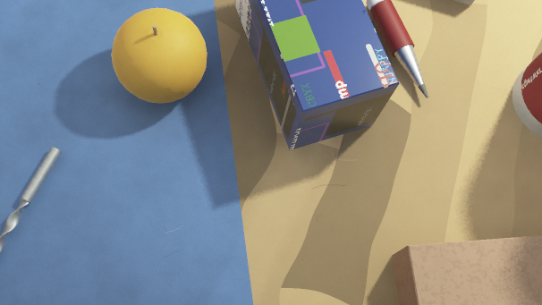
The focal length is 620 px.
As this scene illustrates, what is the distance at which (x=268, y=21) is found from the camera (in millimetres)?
398

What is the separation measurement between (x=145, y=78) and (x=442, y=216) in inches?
9.01

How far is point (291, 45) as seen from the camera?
39.4cm

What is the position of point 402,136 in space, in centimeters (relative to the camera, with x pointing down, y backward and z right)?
(-1.2, -46.0, 9.7)

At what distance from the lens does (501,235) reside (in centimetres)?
44.1

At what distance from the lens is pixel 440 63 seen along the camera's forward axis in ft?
1.58

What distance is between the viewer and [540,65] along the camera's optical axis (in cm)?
43.8

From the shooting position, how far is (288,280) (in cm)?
41.8

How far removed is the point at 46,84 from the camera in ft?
1.48

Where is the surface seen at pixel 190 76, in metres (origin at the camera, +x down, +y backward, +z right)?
(-0.051, -0.415, -0.054)

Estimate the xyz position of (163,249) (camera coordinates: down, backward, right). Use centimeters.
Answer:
(6.6, -41.7, -7.4)

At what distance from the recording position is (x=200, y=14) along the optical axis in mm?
479

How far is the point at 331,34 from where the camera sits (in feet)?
1.31
